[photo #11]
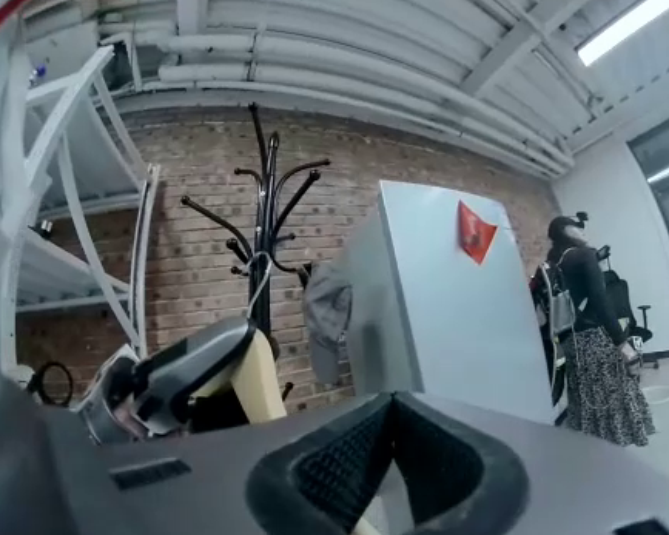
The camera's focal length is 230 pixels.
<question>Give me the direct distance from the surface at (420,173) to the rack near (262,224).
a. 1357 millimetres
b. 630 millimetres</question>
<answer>a</answer>
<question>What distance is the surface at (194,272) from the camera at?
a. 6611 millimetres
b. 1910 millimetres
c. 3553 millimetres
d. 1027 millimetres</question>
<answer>d</answer>
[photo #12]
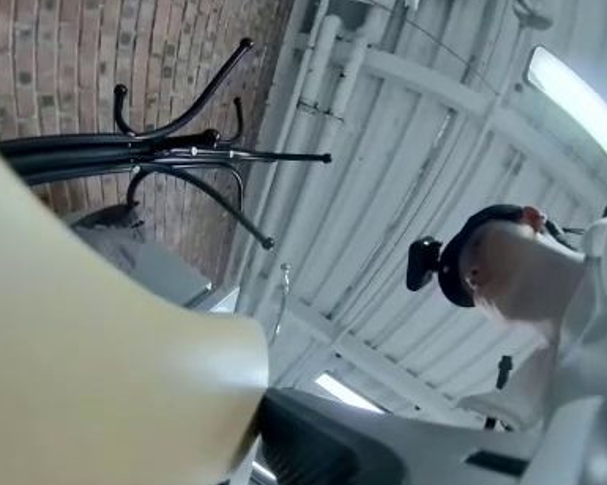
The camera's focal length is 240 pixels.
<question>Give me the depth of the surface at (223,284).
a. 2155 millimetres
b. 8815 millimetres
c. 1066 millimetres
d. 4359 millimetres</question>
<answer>a</answer>
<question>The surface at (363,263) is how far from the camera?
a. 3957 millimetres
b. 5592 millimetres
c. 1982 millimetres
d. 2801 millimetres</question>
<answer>c</answer>
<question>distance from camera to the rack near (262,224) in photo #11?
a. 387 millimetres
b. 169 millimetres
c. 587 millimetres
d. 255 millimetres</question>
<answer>c</answer>
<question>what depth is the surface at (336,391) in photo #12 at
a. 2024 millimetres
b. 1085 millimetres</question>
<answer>a</answer>
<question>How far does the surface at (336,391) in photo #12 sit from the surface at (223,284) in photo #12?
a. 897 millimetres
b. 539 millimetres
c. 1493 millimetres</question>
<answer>c</answer>
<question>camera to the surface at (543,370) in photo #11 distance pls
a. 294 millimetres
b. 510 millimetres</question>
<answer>b</answer>
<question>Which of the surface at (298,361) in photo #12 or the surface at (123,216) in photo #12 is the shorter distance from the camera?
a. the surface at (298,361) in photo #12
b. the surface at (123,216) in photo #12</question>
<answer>b</answer>
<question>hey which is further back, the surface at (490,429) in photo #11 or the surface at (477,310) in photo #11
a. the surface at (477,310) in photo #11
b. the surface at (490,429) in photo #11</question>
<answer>a</answer>
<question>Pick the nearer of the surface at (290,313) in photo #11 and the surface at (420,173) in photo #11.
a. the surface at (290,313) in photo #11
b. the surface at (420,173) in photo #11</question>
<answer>a</answer>
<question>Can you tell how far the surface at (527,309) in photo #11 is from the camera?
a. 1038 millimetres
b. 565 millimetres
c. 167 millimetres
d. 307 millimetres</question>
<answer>b</answer>
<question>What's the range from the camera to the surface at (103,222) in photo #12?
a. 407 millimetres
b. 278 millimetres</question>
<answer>b</answer>
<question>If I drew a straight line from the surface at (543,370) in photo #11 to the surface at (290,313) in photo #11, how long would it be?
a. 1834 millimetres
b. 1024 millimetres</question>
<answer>b</answer>
